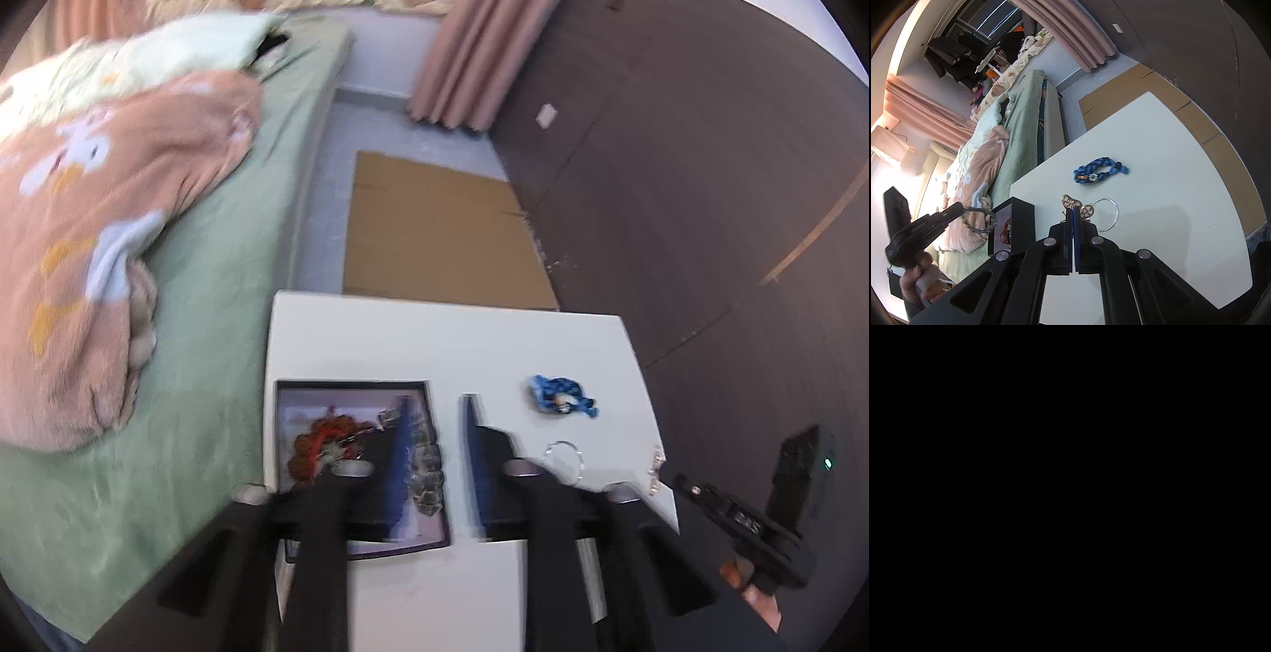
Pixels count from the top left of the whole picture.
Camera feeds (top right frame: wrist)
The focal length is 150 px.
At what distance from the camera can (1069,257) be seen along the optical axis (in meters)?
0.073

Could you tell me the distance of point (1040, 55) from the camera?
126.2 cm

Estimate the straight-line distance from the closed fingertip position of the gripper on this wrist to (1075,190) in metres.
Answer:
0.148

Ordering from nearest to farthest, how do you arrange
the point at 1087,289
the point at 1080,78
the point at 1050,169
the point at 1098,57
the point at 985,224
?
the point at 1087,289, the point at 1050,169, the point at 985,224, the point at 1098,57, the point at 1080,78

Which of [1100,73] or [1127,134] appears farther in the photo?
[1100,73]

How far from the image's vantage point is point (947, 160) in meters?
1.965

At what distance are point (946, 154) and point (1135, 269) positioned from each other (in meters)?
2.856

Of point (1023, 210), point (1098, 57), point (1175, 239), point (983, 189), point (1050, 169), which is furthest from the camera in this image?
point (1098, 57)

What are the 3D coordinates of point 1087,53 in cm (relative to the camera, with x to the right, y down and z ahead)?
(16.5, -114.6, 117.8)

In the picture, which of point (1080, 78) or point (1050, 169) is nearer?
point (1050, 169)

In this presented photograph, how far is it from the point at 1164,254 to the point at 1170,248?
0.40 inches

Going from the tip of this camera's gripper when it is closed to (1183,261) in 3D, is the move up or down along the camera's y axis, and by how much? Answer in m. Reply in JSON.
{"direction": "down", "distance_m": 0.066}

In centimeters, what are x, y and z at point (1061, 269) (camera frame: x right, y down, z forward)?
(-0.4, 5.0, 6.7)

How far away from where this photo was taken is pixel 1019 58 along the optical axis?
4.234ft

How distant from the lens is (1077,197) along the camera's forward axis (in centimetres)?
26.8

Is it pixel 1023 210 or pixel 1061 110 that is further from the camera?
pixel 1061 110

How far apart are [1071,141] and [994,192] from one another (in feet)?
2.371

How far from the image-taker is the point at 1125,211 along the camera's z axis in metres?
0.200

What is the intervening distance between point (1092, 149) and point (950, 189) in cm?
154.8

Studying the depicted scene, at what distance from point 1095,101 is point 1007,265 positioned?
4.155ft

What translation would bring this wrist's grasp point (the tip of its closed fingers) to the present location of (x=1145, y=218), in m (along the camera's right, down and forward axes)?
(0.095, 0.025, 0.046)

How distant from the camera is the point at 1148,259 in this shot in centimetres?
6.1

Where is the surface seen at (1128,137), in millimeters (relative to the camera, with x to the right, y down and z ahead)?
(99, -59, 246)

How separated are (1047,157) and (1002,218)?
0.420 m

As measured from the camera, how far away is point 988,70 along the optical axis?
135.6 centimetres

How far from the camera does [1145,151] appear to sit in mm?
214

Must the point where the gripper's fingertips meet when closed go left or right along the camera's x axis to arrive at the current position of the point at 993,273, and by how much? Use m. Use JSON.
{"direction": "left", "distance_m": 0.037}
